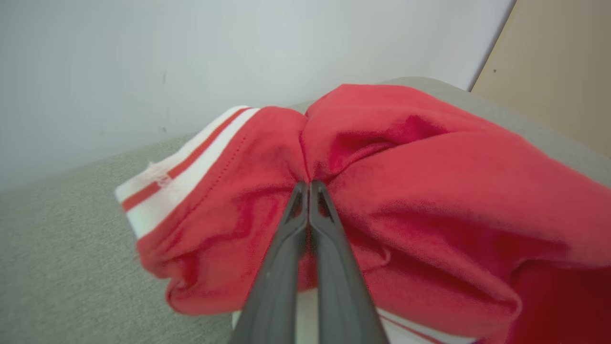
Q: Work out how much farther the spot at pixel (194, 116) lies from the camera than the spot at pixel (47, 199) does.
Options: 12.7 cm | 26.5 cm
A: 26.5 cm
Q: From where this photo was taken, how far away is the spot at pixel (99, 98)?
Options: 20.9 cm | 56.3 cm | 92.3 cm | 34.3 cm
A: 34.3 cm
Q: Pick the farther one: the spot at pixel (42, 144) or the spot at pixel (93, 323).
Options: the spot at pixel (42, 144) | the spot at pixel (93, 323)
A: the spot at pixel (42, 144)
